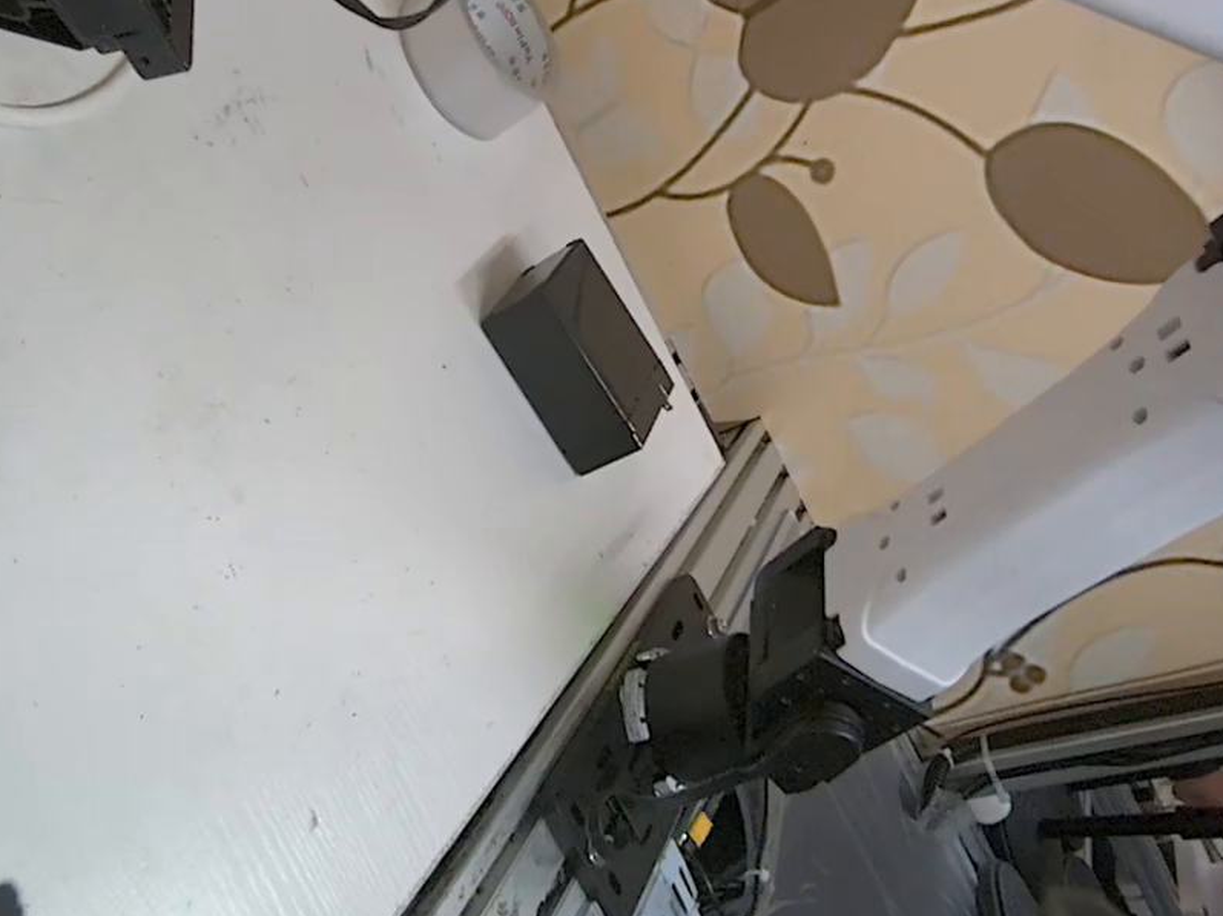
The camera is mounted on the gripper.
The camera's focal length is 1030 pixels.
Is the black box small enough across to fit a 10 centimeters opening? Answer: Yep
